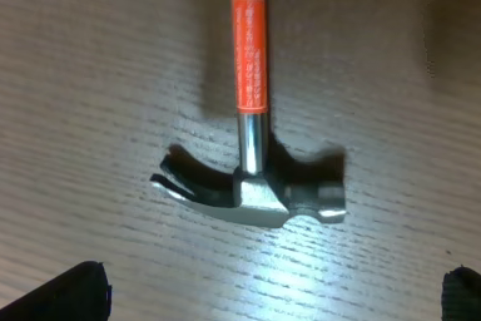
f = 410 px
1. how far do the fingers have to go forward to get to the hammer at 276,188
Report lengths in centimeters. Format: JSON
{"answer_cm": 4.5}
